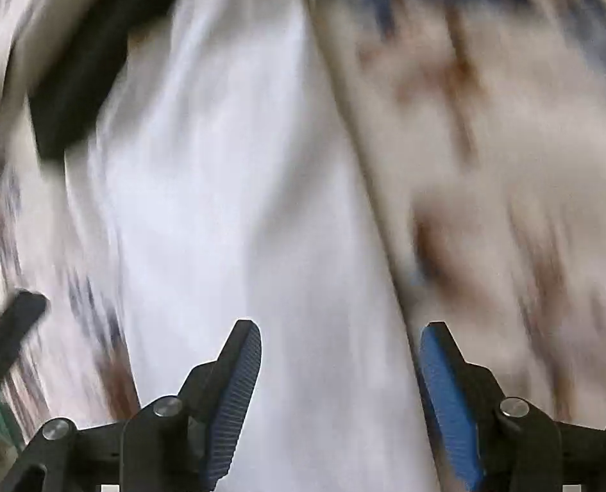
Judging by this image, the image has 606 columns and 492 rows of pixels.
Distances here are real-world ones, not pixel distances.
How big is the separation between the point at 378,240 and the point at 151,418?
0.381 feet

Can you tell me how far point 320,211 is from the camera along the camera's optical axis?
172 millimetres

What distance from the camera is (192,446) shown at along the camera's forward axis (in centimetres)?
7.3

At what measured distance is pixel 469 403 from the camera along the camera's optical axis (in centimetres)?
7.9

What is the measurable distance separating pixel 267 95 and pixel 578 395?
7.39 inches

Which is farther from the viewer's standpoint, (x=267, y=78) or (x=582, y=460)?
(x=267, y=78)

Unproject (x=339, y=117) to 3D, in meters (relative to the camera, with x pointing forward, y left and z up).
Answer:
(0.169, -0.015, 0.056)

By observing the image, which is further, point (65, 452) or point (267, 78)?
point (267, 78)

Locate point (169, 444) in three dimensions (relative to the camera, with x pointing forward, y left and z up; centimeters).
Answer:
(7.1, 2.8, -4.0)

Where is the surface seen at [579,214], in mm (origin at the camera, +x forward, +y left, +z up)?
(117, -97, 11)

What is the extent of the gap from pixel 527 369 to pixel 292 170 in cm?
12.9

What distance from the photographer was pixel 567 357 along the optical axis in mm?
123

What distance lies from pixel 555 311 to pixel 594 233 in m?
0.033

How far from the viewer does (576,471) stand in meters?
0.058

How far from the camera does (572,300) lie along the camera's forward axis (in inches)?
4.76

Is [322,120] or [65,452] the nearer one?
[65,452]

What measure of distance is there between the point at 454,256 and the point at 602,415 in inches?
3.62

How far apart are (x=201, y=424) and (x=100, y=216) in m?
0.235

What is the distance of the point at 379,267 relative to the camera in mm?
163

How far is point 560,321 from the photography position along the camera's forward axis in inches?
4.90

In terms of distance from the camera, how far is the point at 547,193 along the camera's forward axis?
0.407ft
